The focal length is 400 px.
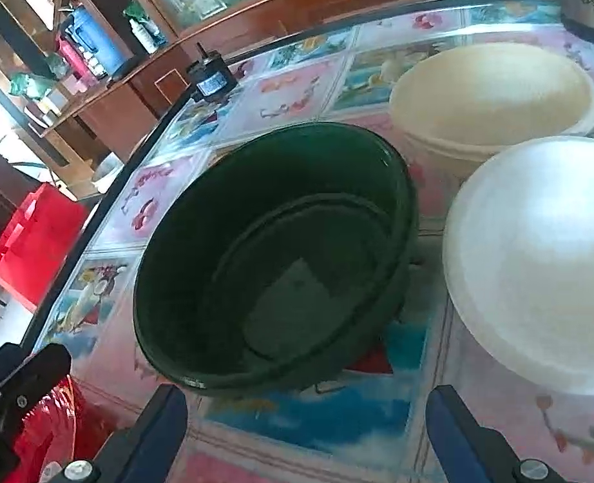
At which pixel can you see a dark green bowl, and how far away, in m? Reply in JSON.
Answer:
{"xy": [275, 261], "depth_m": 0.272}

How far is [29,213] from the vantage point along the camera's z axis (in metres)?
0.790

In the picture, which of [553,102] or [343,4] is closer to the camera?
[553,102]

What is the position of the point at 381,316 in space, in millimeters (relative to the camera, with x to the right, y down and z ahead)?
(37, 32, 168)

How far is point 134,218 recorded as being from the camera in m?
0.431

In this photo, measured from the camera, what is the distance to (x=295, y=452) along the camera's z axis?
0.183m

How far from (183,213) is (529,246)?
0.214 metres

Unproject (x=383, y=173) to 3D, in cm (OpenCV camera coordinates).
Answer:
(4.5, -3.7, 20.6)

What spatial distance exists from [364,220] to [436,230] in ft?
0.153

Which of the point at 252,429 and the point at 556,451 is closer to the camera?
the point at 556,451

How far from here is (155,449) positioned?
3.30 inches

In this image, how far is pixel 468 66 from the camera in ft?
0.866

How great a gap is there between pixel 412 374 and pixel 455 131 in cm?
18.8

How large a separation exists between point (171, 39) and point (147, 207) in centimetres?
116.7

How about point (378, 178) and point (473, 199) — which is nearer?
point (473, 199)

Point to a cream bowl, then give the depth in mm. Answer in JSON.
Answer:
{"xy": [497, 103], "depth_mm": 271}

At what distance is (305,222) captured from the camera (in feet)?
0.911

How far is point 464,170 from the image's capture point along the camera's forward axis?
0.711 ft

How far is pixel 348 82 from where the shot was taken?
0.401 meters
